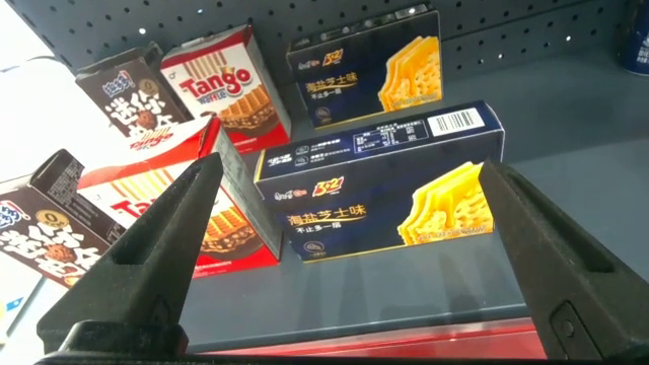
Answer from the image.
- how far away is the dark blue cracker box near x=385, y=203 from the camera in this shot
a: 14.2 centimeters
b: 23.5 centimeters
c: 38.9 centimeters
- b
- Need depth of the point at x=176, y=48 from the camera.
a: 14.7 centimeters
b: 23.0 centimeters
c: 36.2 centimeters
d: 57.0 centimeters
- c
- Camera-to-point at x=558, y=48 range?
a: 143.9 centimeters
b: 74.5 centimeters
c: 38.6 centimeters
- c
